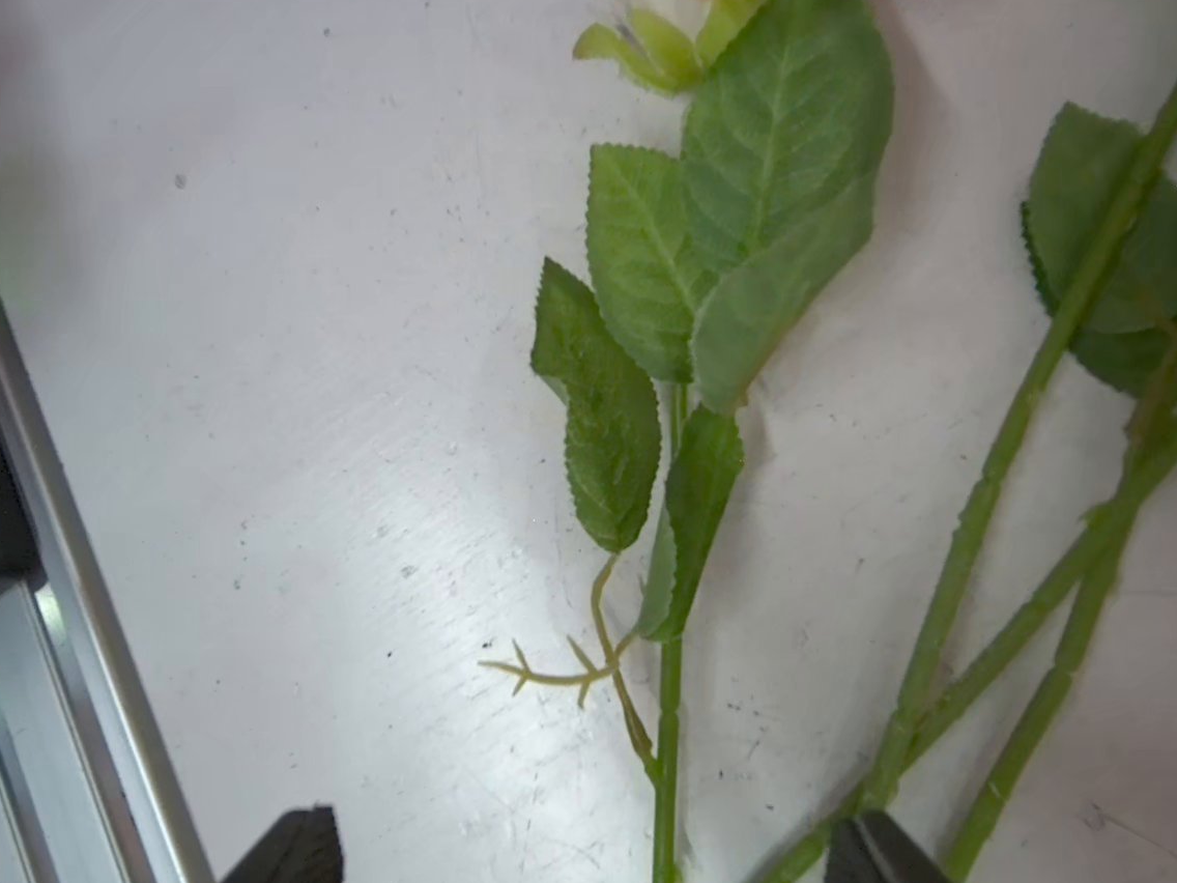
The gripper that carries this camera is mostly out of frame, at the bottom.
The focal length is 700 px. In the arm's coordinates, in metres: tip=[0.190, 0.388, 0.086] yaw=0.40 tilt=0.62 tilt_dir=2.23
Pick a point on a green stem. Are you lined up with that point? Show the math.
Green stem: at (676, 646)
Spot straight below the gripper: (658, 728)
Error right in the image ≈ 0.005 m
Error up in the image ≈ 0.019 m
Image right, in the arm's axes = (cos(yaw), sin(yaw)) = (cos(0.40), sin(0.40)) = (0.921, 0.389)
Image up, in the arm's axes = (-sin(yaw), cos(yaw)) = (-0.389, 0.921)
Move = error right * image right + error up * image up = 0.005 * (0.921, 0.389) + 0.019 * (-0.389, 0.921) = (-0.003, 0.019) m
New position = tip + move = (0.190, 0.388) + (-0.003, 0.019) = (0.187, 0.407) m
Distance to move = sqrt((-0.003)^2 + 0.019^2) = 0.019 m
Lined up (within 0.02 m)? 0.019 < 0.02, so yes
